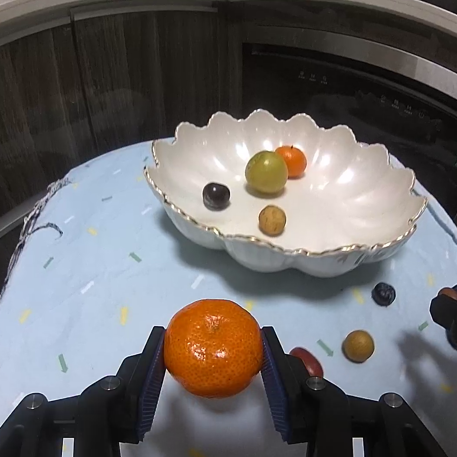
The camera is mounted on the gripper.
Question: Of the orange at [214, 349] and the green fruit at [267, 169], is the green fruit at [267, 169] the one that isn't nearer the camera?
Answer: yes

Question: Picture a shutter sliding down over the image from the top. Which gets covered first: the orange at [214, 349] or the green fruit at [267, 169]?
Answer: the green fruit

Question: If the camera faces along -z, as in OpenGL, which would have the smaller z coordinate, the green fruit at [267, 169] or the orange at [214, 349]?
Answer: the green fruit

